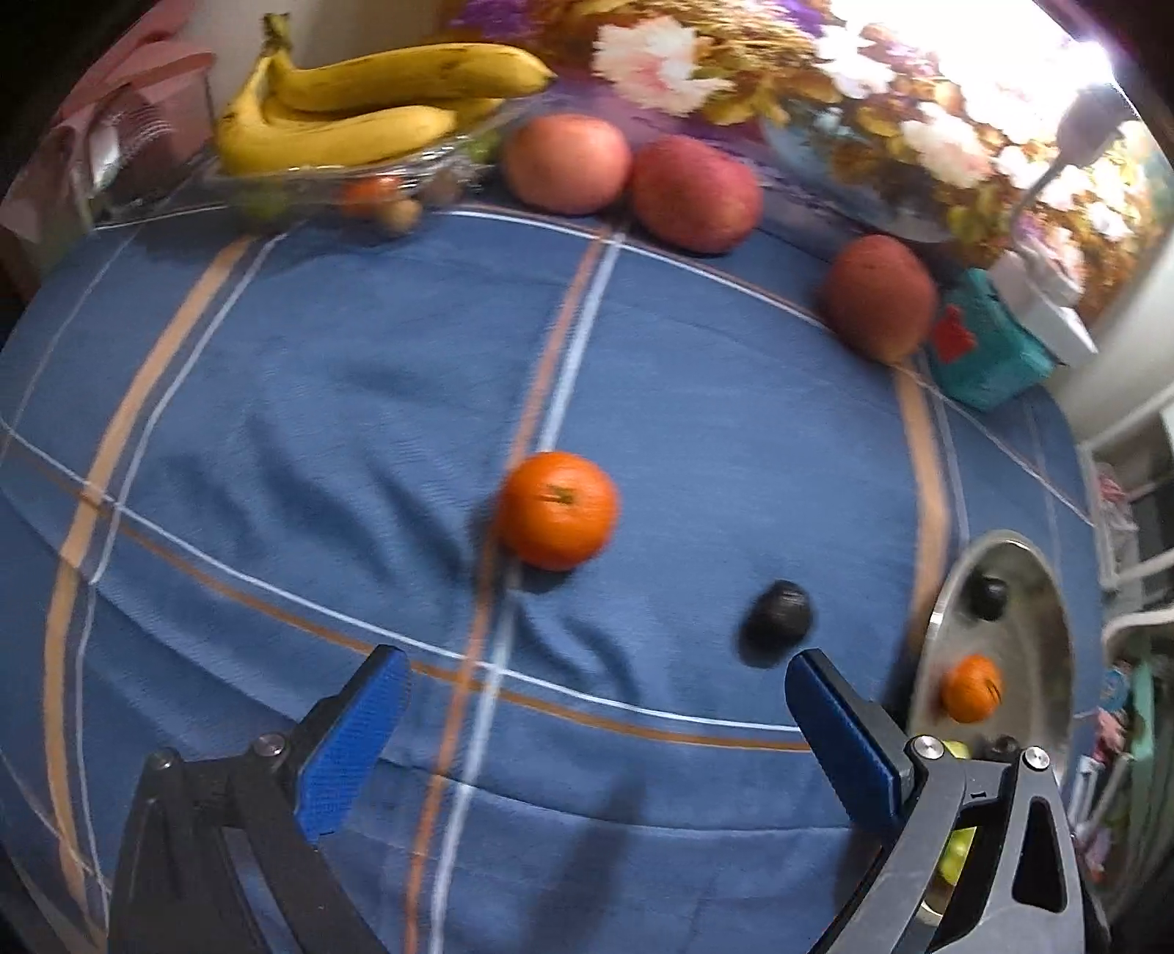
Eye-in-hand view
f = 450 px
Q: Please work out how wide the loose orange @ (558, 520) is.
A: 3.9 centimetres
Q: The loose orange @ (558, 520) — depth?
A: 13.8 centimetres
